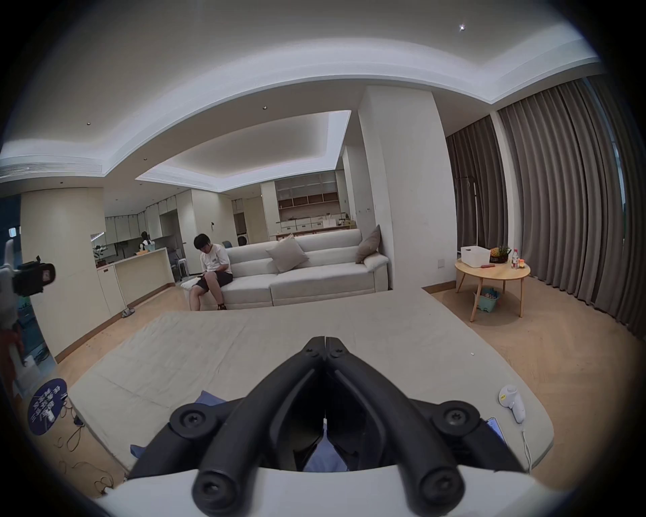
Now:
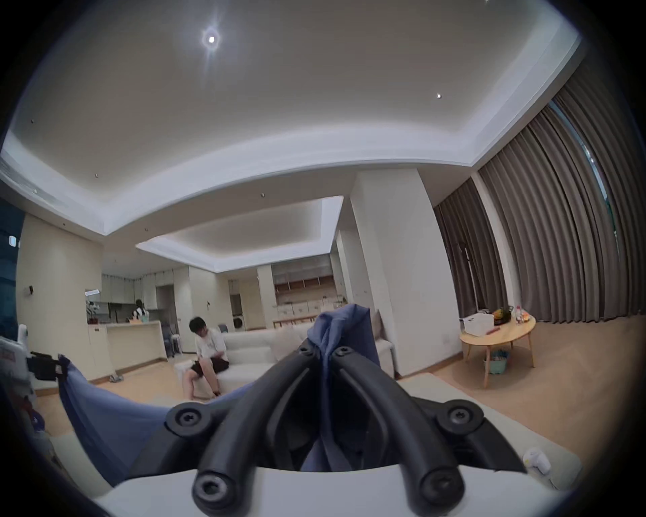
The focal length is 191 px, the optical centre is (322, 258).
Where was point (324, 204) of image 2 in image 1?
[331, 119]
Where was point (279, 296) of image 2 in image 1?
[282, 212]
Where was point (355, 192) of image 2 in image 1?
[363, 106]
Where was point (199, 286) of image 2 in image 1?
[202, 208]
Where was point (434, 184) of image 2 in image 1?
[449, 112]
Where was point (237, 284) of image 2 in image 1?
[240, 203]
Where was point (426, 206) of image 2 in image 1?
[438, 133]
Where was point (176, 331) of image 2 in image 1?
[182, 255]
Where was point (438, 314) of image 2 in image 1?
[436, 238]
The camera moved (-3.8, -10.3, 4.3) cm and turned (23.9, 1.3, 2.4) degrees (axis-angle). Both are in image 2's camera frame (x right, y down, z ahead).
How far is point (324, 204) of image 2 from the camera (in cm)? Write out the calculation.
Match in image 1: (331, 119)
Lens distortion: too large to triangulate
Depth by eye ≈ 346.5 cm
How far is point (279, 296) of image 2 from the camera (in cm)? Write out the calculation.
Match in image 1: (282, 212)
Lens distortion: small
Corrected for the turn = (282, 212) rotated by (-23.9, -1.3, -2.4) degrees = (278, 295)
Parallax in x = 278 − 279 = -1 px, too small to triangulate
Depth by eye ≈ 576.8 cm
